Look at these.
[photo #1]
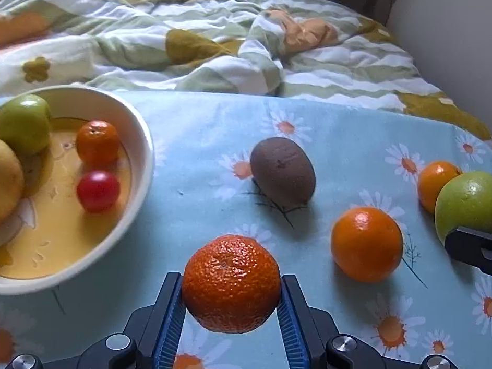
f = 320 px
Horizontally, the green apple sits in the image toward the left.
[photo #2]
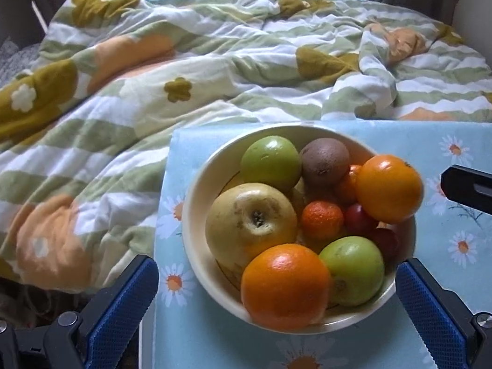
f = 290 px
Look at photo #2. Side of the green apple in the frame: right.
